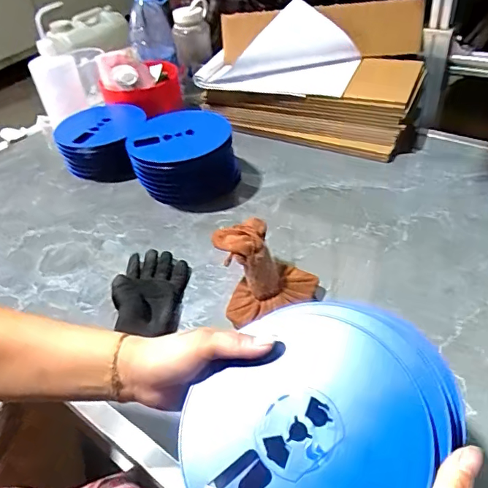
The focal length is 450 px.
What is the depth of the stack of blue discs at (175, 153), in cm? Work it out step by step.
Endpoints: (129, 159), (236, 159)
Physical size: about 18.8 cm
Size in pixels = 236 - 129 = 107 px
Depth = focal length * physical size / size in pixels = 450 * 18.8 / 107 = 79.1 cm
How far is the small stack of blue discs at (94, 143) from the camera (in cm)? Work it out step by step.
Endpoints: (60, 122), (143, 122)
Physical size: about 16.3 cm
Size in pixels = 143 - 60 = 83 px
Depth = focal length * physical size / size in pixels = 450 * 16.3 / 83 = 88.4 cm
